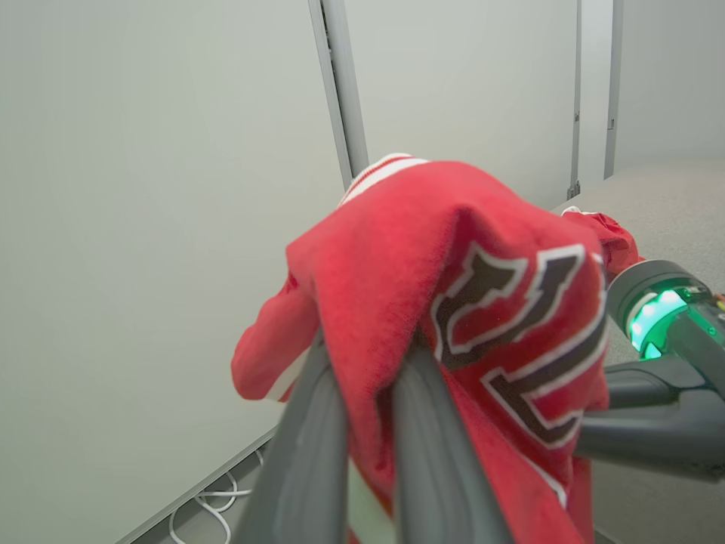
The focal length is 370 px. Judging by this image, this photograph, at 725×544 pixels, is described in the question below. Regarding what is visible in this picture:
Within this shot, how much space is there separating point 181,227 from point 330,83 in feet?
1.25

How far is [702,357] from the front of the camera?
125 millimetres

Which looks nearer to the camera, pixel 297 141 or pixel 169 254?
pixel 169 254

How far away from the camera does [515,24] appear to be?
1.00 meters

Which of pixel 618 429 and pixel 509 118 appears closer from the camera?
pixel 618 429

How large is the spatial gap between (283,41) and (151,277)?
444mm

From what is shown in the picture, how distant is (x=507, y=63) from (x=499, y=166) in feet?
0.96

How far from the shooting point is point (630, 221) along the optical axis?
25.90 inches

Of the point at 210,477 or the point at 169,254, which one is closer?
the point at 169,254

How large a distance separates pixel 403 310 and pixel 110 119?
23.05 inches

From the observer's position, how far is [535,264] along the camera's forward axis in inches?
2.81

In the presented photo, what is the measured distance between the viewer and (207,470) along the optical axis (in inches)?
27.55

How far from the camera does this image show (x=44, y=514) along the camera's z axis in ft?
1.77

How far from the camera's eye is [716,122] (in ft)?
3.31

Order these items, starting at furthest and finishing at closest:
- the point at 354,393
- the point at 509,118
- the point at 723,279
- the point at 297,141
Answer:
the point at 509,118 > the point at 297,141 > the point at 723,279 > the point at 354,393

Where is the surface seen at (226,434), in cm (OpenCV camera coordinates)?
(-25.5, 30.6, 71.0)

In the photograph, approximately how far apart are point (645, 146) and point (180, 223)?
1477 mm

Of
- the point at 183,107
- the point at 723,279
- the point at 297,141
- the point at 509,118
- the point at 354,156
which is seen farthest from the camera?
the point at 509,118

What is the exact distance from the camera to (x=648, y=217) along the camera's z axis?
66.1cm

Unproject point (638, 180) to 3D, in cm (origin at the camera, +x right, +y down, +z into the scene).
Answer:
(69.1, -23.0, 87.3)

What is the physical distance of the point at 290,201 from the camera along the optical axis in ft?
2.27

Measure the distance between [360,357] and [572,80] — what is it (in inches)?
64.09

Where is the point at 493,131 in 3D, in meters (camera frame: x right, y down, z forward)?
(0.385, -0.412, 1.052)
